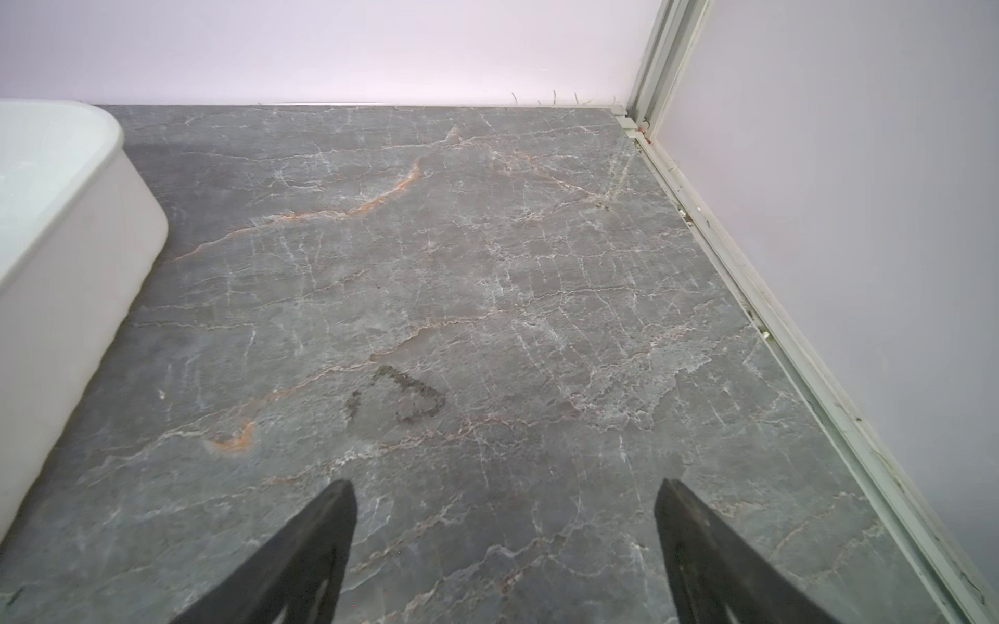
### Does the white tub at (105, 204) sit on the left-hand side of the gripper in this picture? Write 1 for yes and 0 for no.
1

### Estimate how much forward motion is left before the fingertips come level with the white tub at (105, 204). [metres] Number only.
0.119

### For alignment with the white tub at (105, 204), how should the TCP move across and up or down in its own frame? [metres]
0.200 left and 0.048 up

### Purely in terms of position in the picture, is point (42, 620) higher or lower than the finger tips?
lower

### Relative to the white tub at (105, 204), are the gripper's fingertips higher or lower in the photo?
lower

